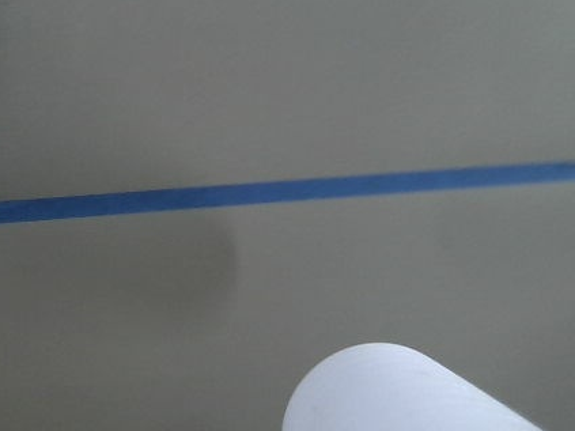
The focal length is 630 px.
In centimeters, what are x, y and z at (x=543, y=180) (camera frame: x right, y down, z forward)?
(12.6, -1.8, 32.2)

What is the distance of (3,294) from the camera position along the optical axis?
10.93 inches

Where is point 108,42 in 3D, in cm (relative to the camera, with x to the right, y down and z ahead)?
(-8.2, -7.9, 28.4)

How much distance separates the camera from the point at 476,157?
316 millimetres

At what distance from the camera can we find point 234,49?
0.294 metres

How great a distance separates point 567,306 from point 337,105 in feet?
0.500

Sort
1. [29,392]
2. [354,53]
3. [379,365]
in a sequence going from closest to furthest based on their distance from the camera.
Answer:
1. [379,365]
2. [29,392]
3. [354,53]

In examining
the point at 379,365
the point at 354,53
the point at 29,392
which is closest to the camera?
the point at 379,365

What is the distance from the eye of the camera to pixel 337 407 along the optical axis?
6.86 inches

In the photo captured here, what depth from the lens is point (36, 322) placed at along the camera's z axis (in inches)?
11.04

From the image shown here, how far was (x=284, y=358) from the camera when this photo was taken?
0.301 metres

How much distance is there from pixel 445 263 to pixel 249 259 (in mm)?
96

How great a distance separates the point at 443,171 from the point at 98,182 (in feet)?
0.541

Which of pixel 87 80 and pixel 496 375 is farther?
pixel 496 375

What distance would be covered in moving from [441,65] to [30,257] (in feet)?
0.702

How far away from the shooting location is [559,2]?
32.2 centimetres

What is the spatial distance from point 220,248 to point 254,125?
0.060 meters

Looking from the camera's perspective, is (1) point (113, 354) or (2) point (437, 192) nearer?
(1) point (113, 354)

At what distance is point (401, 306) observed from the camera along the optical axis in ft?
1.017

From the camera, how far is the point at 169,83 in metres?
0.289

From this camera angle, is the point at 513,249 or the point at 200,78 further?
the point at 513,249

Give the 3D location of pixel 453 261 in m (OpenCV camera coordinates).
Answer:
(0.080, 0.022, 0.314)

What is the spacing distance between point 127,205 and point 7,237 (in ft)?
0.179
